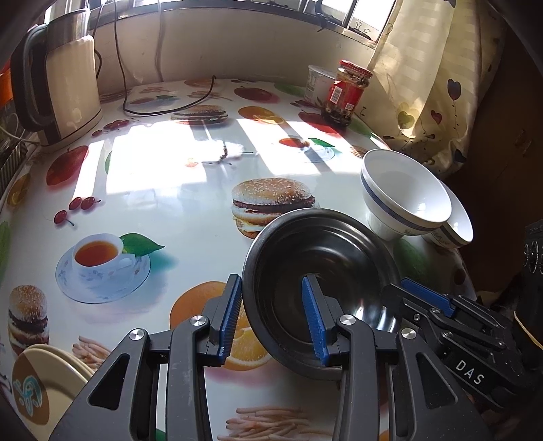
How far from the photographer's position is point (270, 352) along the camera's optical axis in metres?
0.103

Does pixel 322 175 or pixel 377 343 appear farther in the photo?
pixel 322 175

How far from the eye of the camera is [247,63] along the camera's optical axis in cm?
40.6

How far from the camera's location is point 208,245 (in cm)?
17.1

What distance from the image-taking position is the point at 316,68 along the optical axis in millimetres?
355

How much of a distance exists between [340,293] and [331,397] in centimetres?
9.1

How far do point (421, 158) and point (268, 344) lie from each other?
2.128 ft

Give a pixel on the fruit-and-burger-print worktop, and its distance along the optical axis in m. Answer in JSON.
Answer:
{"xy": [170, 210], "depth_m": 0.181}

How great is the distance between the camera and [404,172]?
205 mm

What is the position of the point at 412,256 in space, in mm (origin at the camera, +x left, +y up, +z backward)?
(-179, -37, -215)

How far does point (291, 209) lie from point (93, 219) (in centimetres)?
20.6

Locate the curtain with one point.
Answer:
(434, 85)

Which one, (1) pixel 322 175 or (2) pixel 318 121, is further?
(2) pixel 318 121

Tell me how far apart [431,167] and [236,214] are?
1.910 feet

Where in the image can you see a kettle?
[58,78]

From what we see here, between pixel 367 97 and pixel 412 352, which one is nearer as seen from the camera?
pixel 412 352

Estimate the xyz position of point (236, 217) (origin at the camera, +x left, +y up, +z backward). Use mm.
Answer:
(32, 9, -193)

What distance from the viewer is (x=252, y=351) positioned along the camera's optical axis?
13.1 cm

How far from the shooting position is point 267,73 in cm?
44.2

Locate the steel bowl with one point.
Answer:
[325, 287]

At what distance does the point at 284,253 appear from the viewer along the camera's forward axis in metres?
0.155

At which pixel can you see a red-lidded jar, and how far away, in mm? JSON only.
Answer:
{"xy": [346, 92], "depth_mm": 302}
